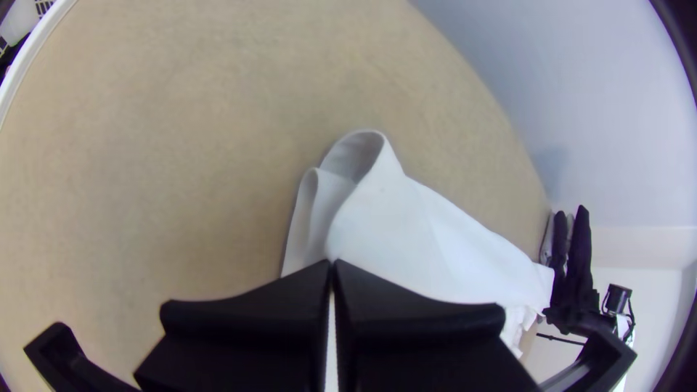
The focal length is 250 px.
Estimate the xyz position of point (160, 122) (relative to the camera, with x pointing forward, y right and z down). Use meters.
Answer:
(0.117, -0.100, -0.046)

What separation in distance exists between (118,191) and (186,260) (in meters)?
0.06

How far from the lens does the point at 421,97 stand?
21.9cm

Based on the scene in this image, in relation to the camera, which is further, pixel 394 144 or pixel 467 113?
pixel 467 113

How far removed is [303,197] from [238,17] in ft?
0.46

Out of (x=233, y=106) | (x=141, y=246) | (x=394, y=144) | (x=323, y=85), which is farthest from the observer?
(x=394, y=144)

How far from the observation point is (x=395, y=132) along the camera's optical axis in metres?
0.20

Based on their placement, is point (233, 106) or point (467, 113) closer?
point (233, 106)

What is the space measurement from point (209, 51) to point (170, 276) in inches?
5.62

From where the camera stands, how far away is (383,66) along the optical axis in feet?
0.65

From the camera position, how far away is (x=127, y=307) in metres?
0.10

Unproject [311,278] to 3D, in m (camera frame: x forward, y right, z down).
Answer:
(0.074, -0.006, 0.024)

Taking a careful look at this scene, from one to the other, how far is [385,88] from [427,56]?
93 mm

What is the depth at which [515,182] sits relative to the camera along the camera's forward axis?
343mm

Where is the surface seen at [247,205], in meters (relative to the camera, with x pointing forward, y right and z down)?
(0.144, -0.050, 0.003)

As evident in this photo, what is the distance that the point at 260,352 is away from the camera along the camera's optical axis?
4.1 cm

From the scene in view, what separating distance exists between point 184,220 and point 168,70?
9.5cm

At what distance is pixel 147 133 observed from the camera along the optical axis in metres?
0.11

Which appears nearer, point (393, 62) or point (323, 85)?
point (323, 85)

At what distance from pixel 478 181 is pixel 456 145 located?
0.206 ft

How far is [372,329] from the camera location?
41 mm

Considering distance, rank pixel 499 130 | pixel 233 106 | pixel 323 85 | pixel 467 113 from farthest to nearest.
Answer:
1. pixel 499 130
2. pixel 467 113
3. pixel 323 85
4. pixel 233 106

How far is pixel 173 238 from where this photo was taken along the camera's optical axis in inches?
4.81
